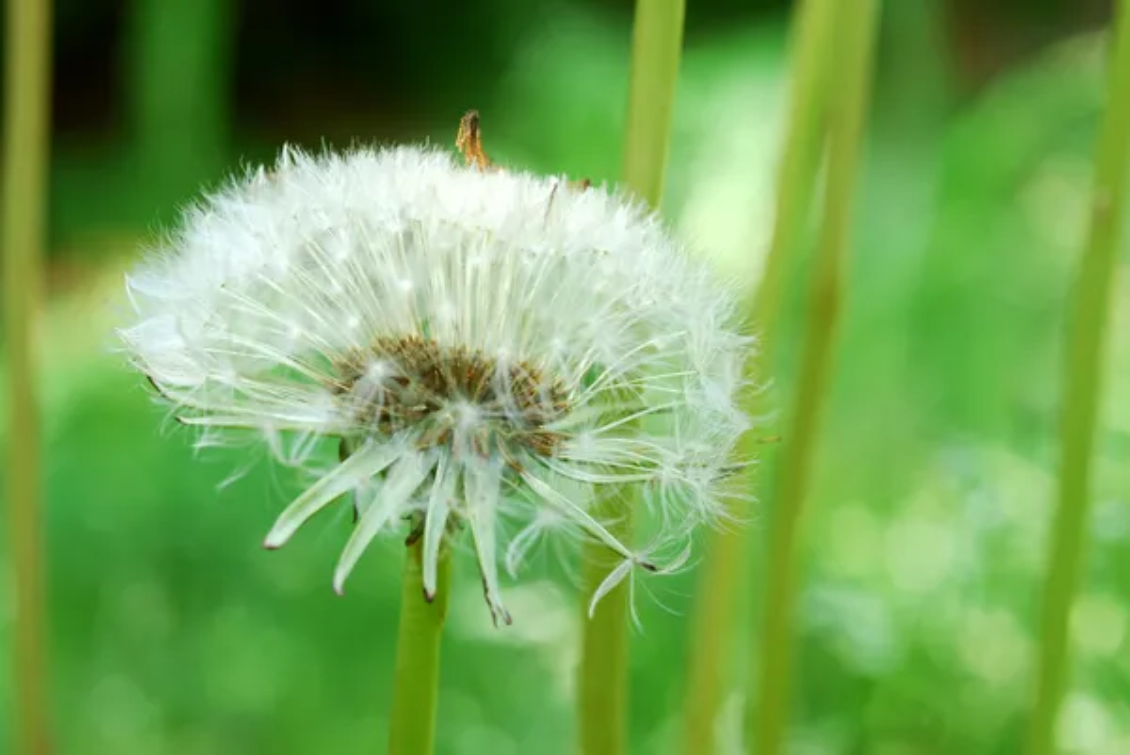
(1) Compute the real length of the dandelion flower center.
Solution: 1.5cm.
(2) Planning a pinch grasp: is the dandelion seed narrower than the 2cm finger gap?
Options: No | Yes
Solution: No
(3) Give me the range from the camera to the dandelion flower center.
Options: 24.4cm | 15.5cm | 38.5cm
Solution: 15.5cm
